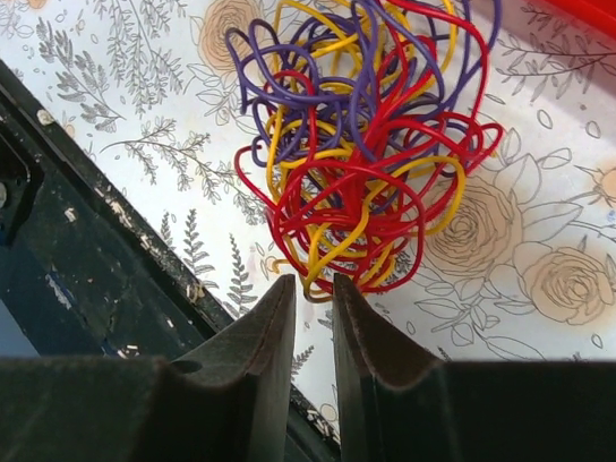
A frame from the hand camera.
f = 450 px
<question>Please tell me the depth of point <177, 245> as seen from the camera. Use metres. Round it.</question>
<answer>0.24</answer>
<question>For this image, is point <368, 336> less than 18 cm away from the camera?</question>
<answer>yes</answer>
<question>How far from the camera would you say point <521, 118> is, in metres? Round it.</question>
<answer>0.16</answer>
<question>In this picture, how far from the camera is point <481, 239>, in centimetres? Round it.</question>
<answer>17</answer>
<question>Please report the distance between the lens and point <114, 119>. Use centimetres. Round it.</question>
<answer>27</answer>
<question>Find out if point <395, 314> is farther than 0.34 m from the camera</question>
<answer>no</answer>
